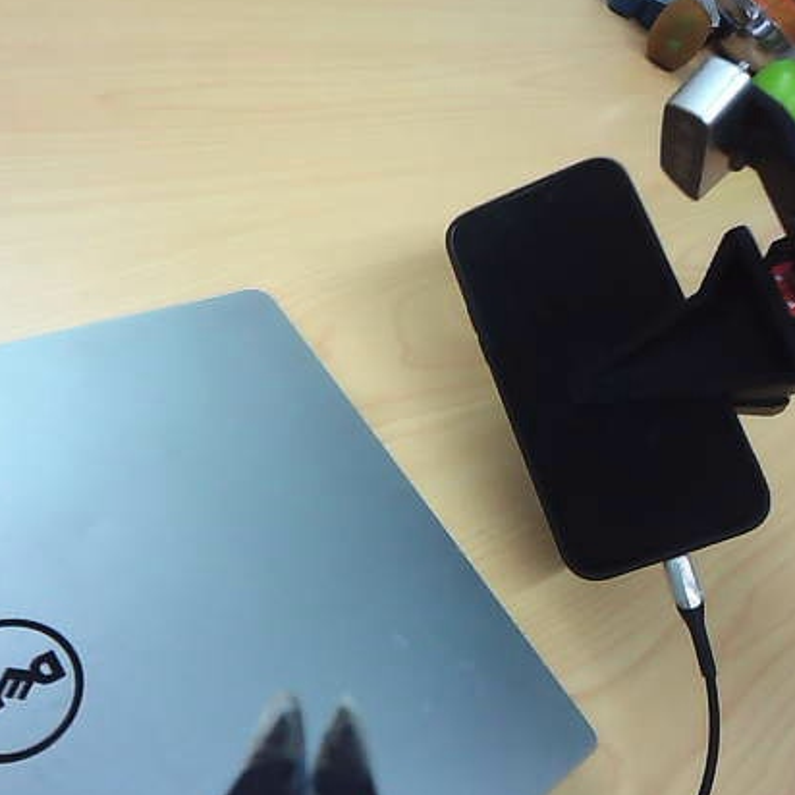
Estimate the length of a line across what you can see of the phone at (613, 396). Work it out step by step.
Real size ~ 16.3 cm
Edge pixels: (529, 185), (677, 554)
Size in the image = sqrt((677 - 529)**2 + (554 - 185)**2) = 398 px
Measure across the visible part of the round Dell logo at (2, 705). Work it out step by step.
Real size ~ 3.9 cm
Edge pixels: (2, 620), (2, 763)
Size in the image = 763 - 620 = 143 px
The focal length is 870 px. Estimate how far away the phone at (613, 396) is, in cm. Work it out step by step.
Depth = focal length * real size / size in the image = 870 * 16.3 / 398 = 35.6 cm
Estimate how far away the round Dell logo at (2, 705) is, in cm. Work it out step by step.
Depth = focal length * real size / size in the image = 870 * 3.9 / 143 = 23.7 cm
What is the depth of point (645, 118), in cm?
73.7
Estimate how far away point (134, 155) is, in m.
0.437
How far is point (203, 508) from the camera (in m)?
0.302
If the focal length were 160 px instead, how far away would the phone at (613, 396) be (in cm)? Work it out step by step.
Depth = focal length * real size / size in the image = 160 * 16.3 / 398 = 6.6 cm
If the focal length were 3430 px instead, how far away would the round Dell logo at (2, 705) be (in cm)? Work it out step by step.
Depth = focal length * real size / size in the image = 3430 * 3.9 / 143 = 93.5 cm
